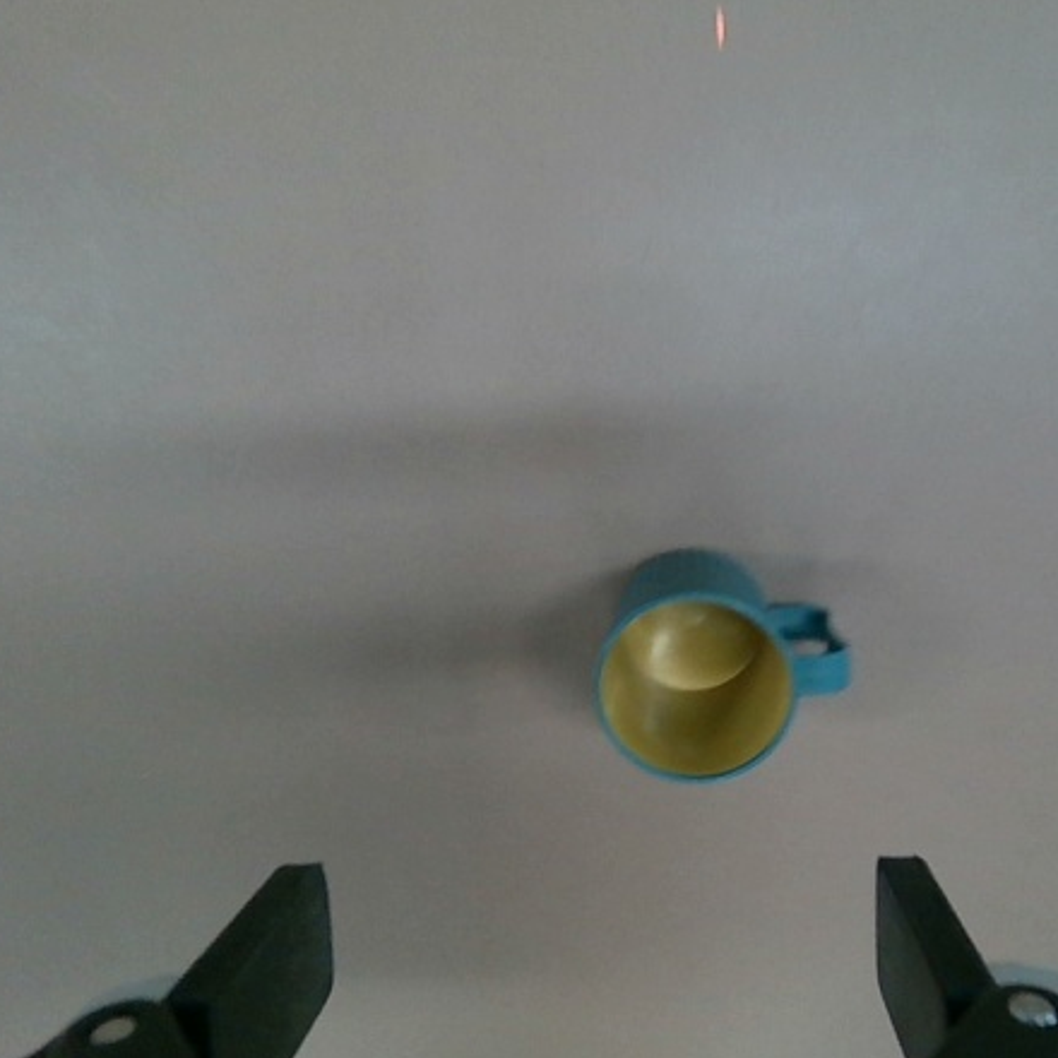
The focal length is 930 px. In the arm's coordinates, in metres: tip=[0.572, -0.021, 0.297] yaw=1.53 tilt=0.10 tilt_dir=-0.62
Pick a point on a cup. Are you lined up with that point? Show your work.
Cup: at (696, 679)
Spot straight below the gripper: (669, 539)
Error right in the image ≈ 0.013 m
Error up in the image ≈ -0.071 m
Image right, in the arm's axes = (cos(yaw), sin(yaw)) = (cos(1.53), sin(1.53)) = (0.041, 0.999)
Image up, in the arm's axes = (-sin(yaw), cos(yaw)) = (-0.999, 0.041)
Move = error right · image right + error up · image up = 0.013 · (0.041, 0.999) + (-0.071) · (-0.999, 0.041) = (0.071, 0.010) m
Target = tip + move = (0.572, -0.021) + (0.071, 0.010) = (0.643, -0.011) m
Distance to move = √(0.071² + 0.010²) = 0.072 m
Lined up (within 0.02 m)? 0.072 ≥ 0.02, so no
